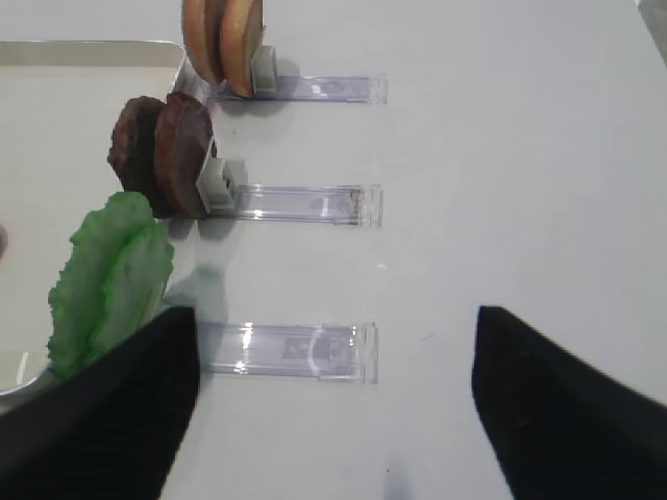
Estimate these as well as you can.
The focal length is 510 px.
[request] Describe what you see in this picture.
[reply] Bun-like pieces, brown patties and green lettuce, which look like play food, stand in pairs by clear plastic rails on a pale surface, with a light tray at the left and dark gripper fingers at the bottom.
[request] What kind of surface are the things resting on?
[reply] They are on a plain, light-coloured flat surface like a tabletop.
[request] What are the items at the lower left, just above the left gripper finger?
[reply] Green lettuce pieces, likely toys
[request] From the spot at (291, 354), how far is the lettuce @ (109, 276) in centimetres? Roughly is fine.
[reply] Best guess: 10 cm.
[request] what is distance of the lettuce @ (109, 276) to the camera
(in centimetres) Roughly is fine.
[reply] Estimated at 20 cm.
